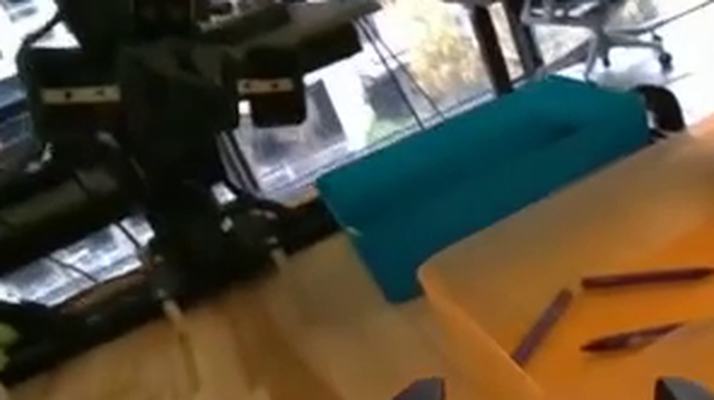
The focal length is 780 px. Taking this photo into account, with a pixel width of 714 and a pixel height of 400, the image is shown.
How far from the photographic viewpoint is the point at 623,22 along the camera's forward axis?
4.040m

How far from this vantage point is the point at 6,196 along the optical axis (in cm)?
117.1

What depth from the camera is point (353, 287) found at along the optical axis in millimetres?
659

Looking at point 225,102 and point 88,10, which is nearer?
point 225,102

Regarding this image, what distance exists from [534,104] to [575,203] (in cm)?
29.2

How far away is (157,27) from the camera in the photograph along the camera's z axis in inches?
24.53

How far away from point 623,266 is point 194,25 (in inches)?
14.32

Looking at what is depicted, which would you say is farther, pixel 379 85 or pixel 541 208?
pixel 379 85

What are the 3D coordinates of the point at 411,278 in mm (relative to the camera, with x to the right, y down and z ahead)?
(43, 60, 594)

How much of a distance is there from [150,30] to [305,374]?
0.915 ft

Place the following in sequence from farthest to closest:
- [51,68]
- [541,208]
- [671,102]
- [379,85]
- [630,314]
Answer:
1. [379,85]
2. [671,102]
3. [51,68]
4. [541,208]
5. [630,314]

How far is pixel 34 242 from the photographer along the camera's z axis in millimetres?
1101

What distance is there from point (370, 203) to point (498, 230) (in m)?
0.266

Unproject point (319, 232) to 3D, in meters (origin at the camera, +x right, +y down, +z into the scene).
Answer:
(-0.034, 0.034, 0.801)

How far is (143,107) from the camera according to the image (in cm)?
58.1

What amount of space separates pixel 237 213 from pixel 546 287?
38.1 cm

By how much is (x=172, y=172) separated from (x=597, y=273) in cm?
39.0

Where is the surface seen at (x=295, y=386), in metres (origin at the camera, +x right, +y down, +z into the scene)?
(-0.041, 0.129, 0.544)

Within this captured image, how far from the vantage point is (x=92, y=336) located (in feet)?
2.508

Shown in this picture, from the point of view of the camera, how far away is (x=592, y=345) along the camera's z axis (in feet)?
1.433

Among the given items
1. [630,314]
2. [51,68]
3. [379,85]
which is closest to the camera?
[630,314]

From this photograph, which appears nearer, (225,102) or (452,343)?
(452,343)

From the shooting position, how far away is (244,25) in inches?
48.10
